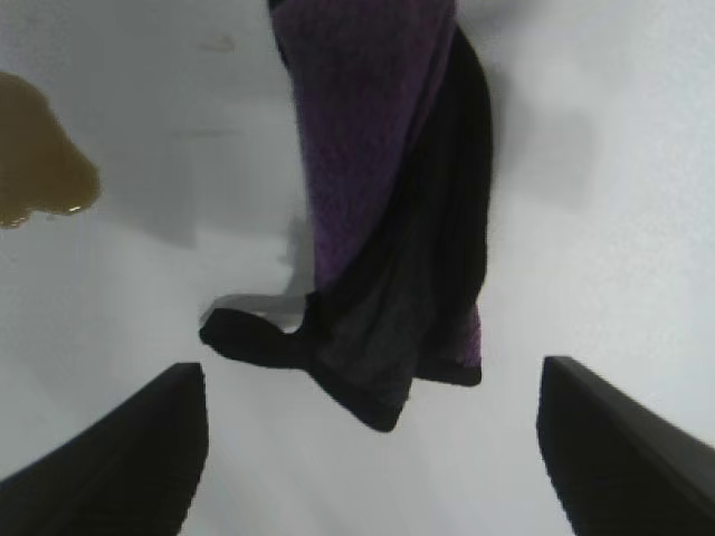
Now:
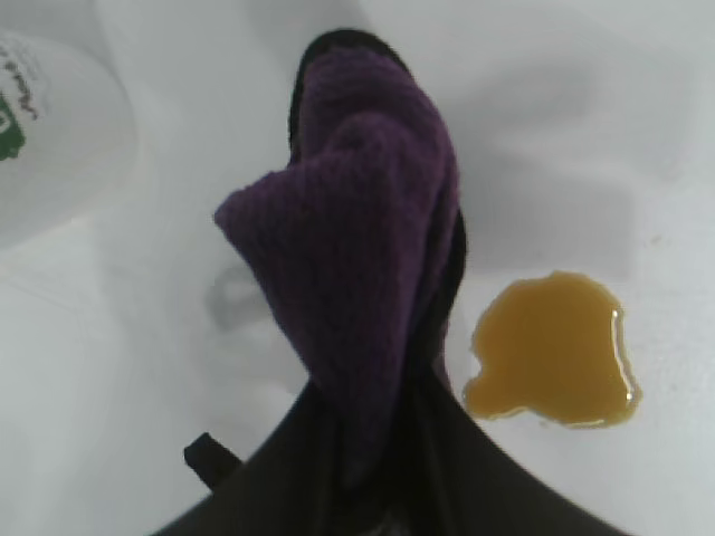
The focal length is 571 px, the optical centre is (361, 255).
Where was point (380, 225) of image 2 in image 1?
moved
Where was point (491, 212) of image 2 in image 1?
out of view
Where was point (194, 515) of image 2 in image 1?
on the gripper
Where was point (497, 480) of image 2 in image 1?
on the gripper
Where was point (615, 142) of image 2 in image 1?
out of view
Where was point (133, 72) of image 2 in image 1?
out of view
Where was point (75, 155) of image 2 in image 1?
out of view
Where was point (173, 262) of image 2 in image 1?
out of view
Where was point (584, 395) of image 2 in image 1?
[63, 195]
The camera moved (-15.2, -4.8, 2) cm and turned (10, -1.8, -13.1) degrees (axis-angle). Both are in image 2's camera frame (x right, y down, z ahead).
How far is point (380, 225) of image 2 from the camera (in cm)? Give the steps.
Same point in image 1: it moved, so can't triangulate
Depth ≈ 9.2 cm
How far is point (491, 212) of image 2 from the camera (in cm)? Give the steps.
Same point in image 1: out of view, so can't triangulate
Depth ≈ 16.5 cm
